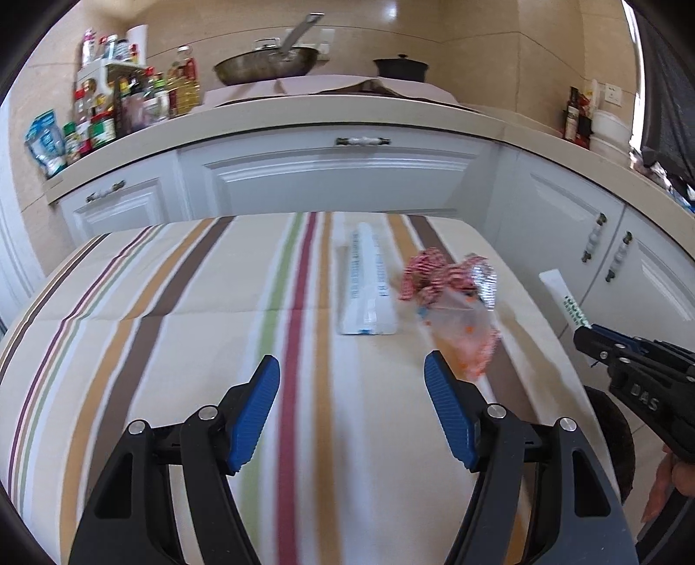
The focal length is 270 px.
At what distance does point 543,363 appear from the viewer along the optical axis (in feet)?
0.554

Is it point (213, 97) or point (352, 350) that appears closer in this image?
point (352, 350)

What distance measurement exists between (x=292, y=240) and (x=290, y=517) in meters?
0.276

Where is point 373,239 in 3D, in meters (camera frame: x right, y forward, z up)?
(0.022, 0.262, 0.053)

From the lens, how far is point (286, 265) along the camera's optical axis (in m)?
0.266

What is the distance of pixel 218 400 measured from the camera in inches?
5.75

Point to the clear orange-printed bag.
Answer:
[464,330]

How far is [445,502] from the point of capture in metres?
0.102

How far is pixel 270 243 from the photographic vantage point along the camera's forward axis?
0.993 feet

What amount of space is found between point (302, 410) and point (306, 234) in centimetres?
22.6

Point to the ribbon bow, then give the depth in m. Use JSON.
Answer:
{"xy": [428, 273], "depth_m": 0.219}

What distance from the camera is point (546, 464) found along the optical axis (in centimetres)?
5.4

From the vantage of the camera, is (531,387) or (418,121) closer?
(531,387)

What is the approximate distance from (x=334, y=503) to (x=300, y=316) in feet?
0.461

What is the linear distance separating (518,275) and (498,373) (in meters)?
0.615

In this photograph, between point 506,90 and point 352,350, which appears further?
point 506,90

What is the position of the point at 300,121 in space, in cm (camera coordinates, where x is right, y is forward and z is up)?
(-9.9, 43.5, 33.0)

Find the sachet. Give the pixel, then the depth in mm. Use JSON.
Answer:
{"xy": [564, 299], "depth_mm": 165}

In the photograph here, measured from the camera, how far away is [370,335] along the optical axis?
19.5 cm

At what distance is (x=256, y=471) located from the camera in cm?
11.4

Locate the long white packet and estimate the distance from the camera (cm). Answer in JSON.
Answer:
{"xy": [367, 286], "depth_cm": 21.7}
